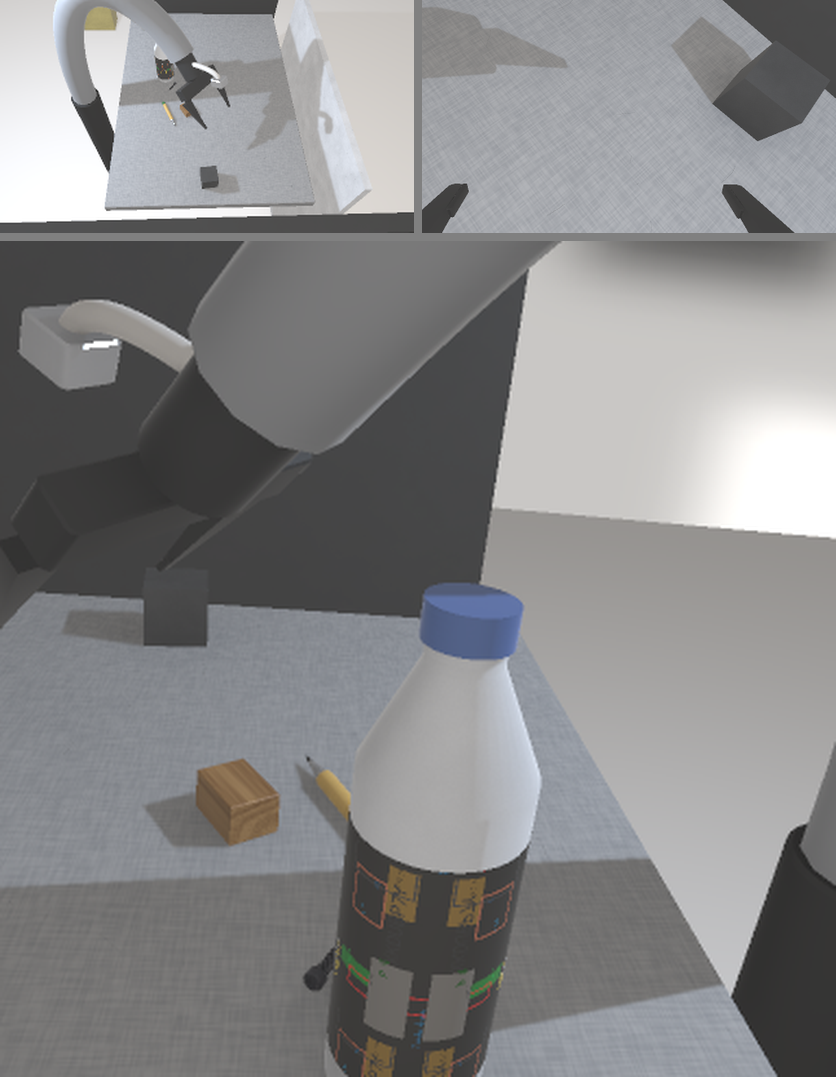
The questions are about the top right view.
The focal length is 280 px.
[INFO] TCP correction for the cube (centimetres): 12.2 right; 0.9 up
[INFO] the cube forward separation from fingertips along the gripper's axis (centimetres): 8.9
